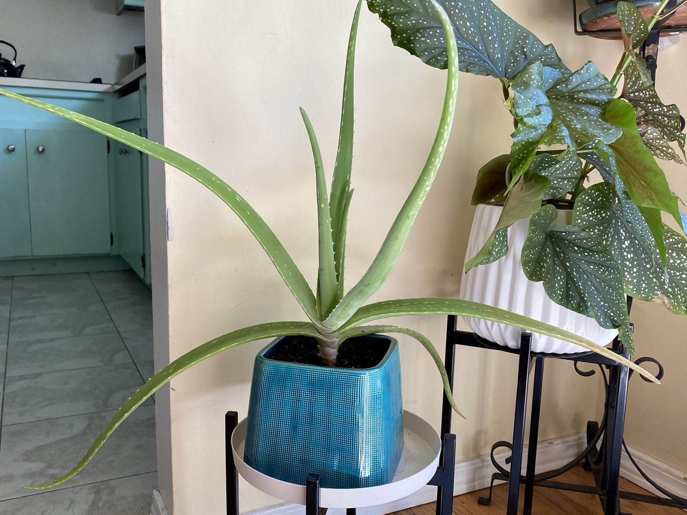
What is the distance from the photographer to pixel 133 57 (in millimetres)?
3661

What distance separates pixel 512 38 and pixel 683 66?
24.1 inches

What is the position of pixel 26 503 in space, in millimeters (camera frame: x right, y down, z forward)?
(-622, 485, 1111)

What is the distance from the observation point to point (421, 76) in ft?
3.44

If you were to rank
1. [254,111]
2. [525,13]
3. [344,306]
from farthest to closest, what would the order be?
1. [525,13]
2. [254,111]
3. [344,306]

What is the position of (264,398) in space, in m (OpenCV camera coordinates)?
(-0.09, 0.16, 0.65)

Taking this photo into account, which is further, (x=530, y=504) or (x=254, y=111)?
(x=530, y=504)

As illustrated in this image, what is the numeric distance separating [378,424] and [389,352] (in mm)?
96

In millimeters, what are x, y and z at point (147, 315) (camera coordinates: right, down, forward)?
(-803, 238, 2356)

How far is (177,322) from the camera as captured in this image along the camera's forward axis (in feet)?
2.97

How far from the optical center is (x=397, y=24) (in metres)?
0.77

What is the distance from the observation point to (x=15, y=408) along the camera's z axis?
151cm

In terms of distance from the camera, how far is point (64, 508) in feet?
3.62

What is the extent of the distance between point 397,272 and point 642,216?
46 centimetres

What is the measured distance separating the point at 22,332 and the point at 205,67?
1652 mm

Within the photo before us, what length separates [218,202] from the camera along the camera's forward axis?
91 cm

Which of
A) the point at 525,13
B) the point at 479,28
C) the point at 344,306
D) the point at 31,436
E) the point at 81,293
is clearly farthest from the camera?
the point at 81,293

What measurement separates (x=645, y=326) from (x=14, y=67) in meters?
3.21

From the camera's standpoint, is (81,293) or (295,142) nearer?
(295,142)

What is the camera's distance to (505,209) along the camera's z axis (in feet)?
2.37

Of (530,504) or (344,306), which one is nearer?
(344,306)

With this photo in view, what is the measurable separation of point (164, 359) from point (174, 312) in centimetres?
9

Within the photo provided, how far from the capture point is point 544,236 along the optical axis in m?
0.76
